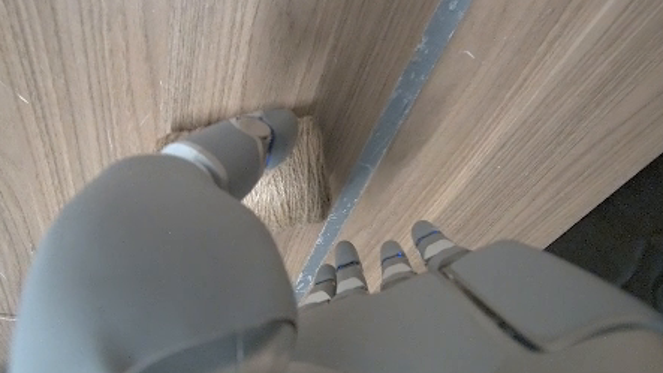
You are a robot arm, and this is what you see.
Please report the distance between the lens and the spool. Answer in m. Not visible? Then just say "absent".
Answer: 0.203
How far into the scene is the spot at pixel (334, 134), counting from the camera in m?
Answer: 0.263
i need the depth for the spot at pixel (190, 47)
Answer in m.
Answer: 0.202
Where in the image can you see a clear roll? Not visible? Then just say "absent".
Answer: absent
